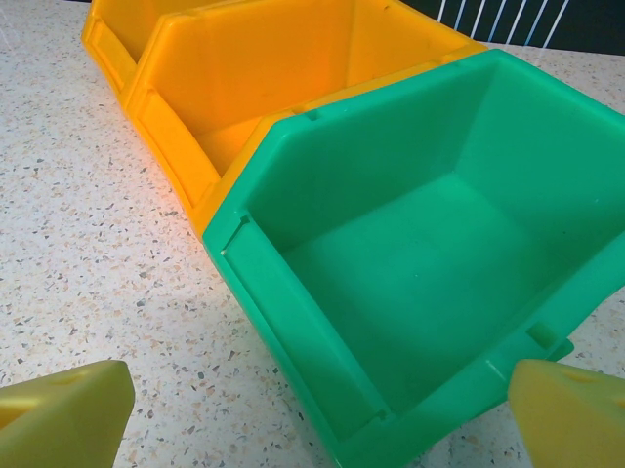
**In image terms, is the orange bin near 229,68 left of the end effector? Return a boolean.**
true

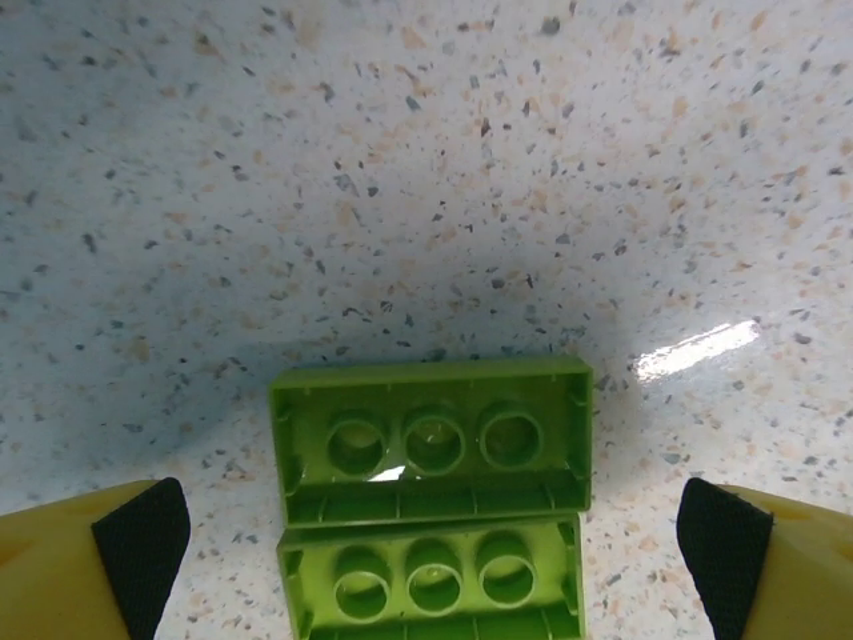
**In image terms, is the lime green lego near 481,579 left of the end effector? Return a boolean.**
false

